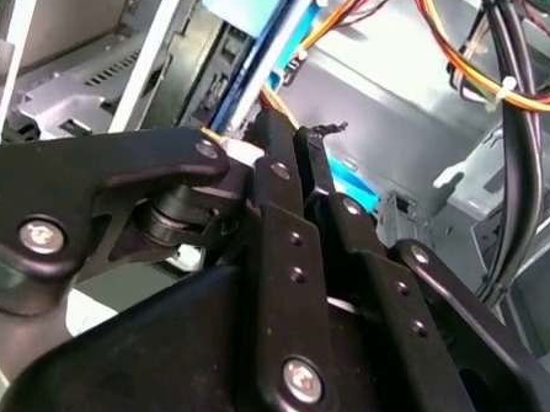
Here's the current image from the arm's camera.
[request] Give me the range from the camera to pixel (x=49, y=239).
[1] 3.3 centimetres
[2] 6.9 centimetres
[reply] 2
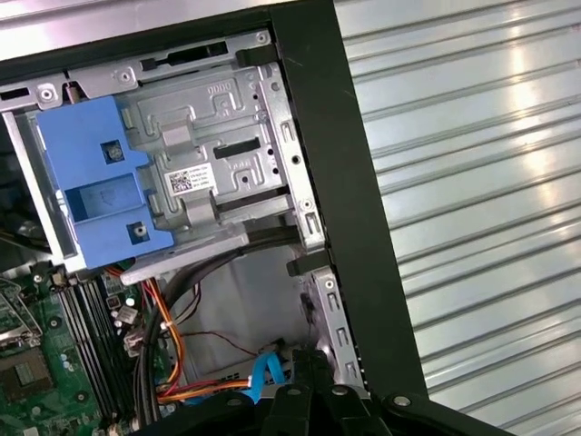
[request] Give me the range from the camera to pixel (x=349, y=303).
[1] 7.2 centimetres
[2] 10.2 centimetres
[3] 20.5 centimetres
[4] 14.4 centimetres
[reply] 3
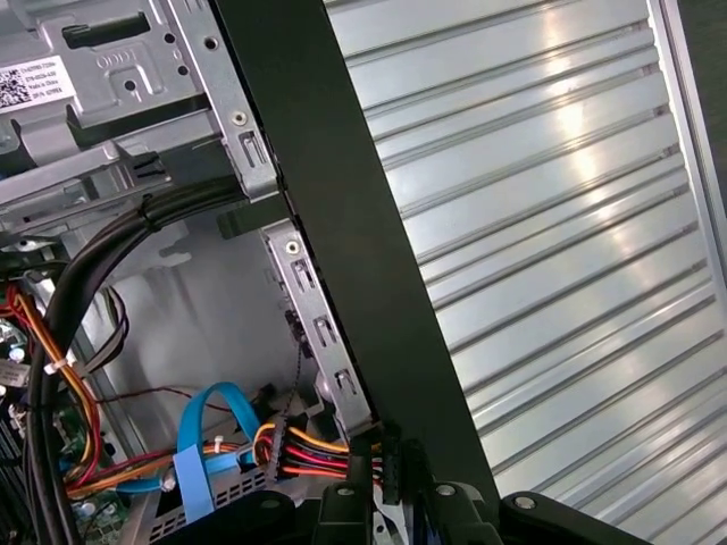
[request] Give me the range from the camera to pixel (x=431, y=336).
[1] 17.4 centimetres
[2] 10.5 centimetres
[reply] 1
